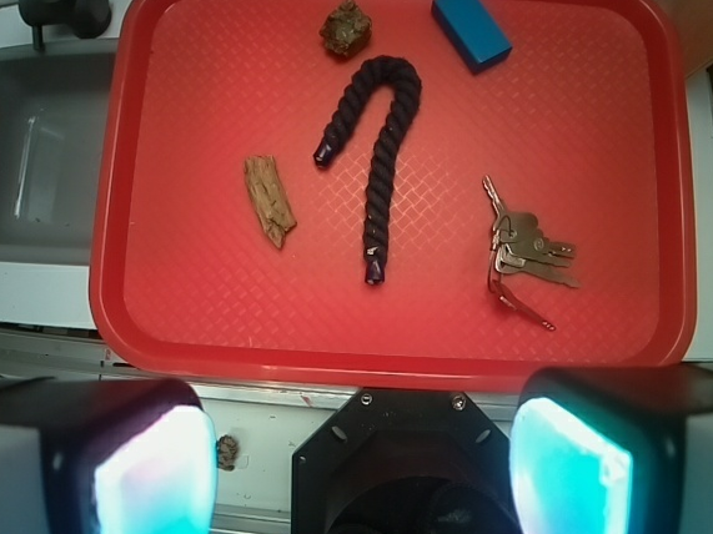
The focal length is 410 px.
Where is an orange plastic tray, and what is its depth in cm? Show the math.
Pixel: (144, 327)
Opposite edges: (103, 163), (689, 184)
Apparent size = sqrt((689 - 103)^2 + (184 - 163)^2) = 586 px
Physical size: about 40.8 cm
Depth = focal length * physical size / apparent size = 410 * 40.8 / 586 = 28.5 cm
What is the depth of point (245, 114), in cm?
29.1
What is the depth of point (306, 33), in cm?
29.5
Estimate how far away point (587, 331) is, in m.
0.273
